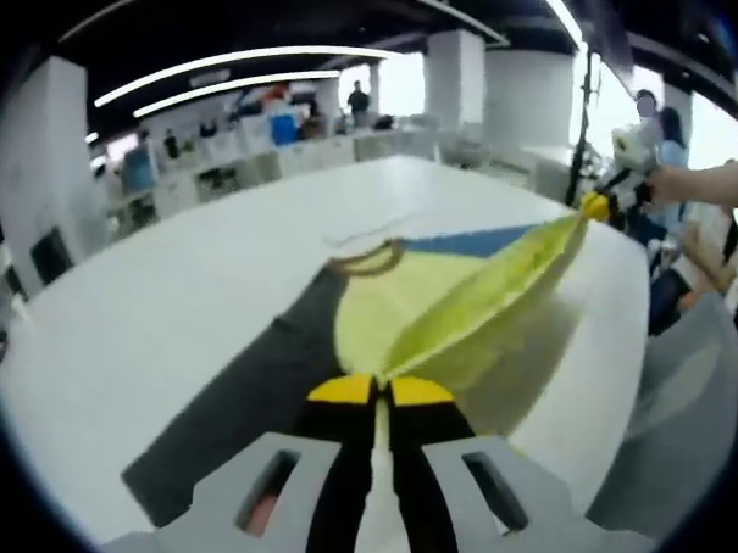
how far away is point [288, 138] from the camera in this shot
2.09 m
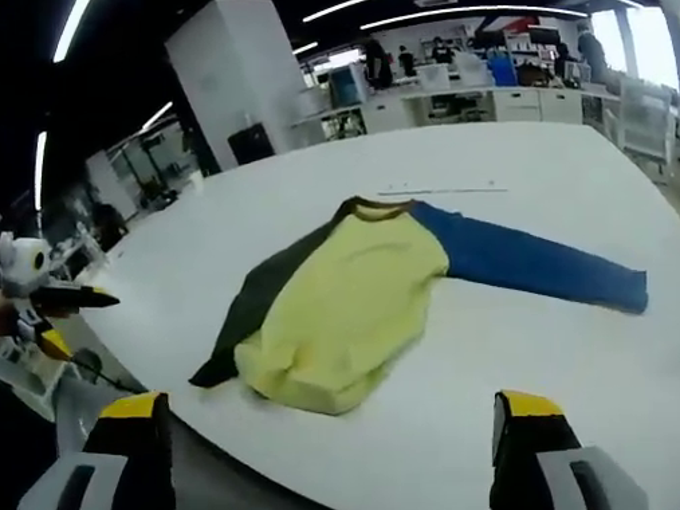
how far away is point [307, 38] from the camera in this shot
4.93 m
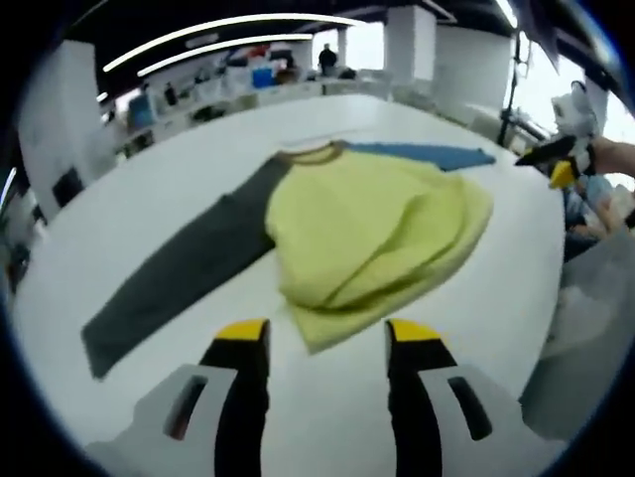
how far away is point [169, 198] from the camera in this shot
0.31 m
